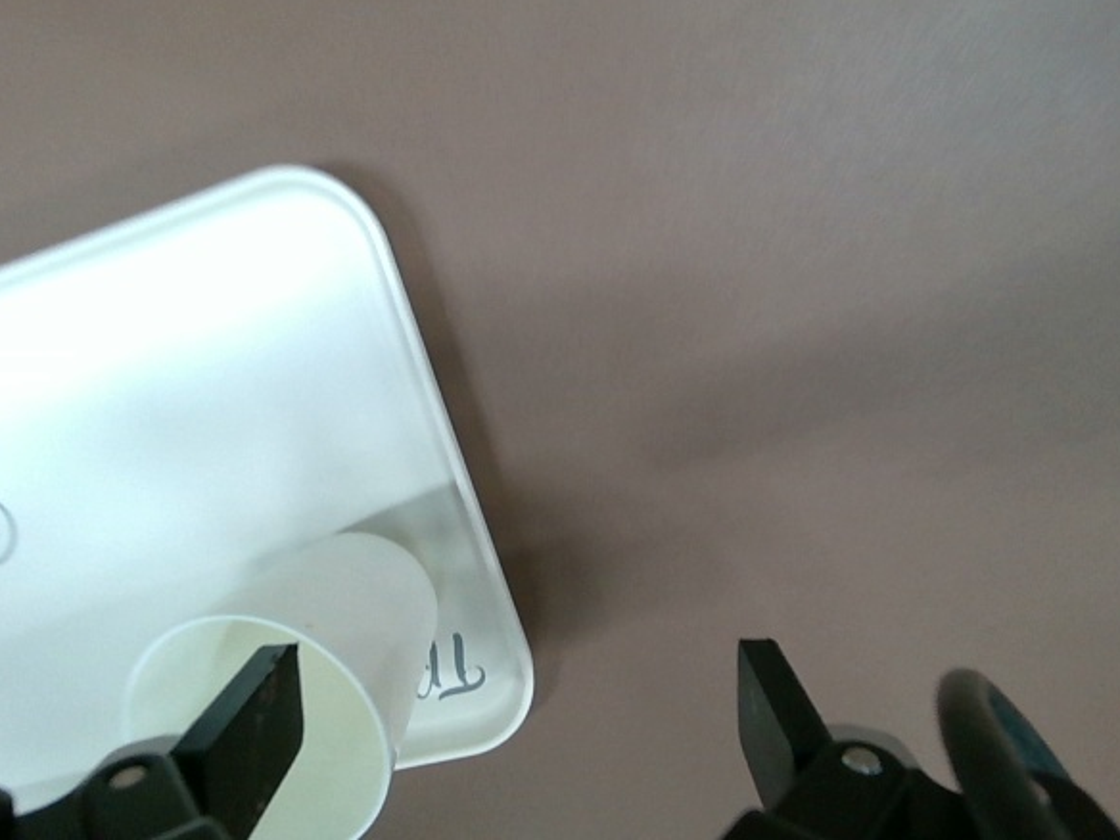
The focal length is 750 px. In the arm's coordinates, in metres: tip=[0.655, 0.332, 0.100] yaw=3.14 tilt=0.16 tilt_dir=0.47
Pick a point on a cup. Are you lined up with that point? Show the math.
Cup: pixel (348, 595)
Spot straight below the gripper: (576, 496)
Error right in the image ≈ -0.063 m
Error up in the image ≈ -0.015 m
Image right, in the arm's axes = (cos(yaw), sin(yaw)) = (cos(3.14), sin(3.14)) = (-1.000, 0.002)
Image up, in the arm's axes = (-sin(yaw), cos(yaw)) = (-0.002, -1.000)
Move = error right × image right + error up × image up = -0.063 × (-1.000, 0.002) + (-0.015) × (-0.002, -1.000) = (0.063, 0.015) m
New position = tip + move = (0.655, 0.332) + (0.063, 0.015) = (0.718, 0.347) m
Length of the move = √(0.063² + 0.015²) = 0.065 m
Lined up (within 0.02 m)? 0.065 ≥ 0.02, so no
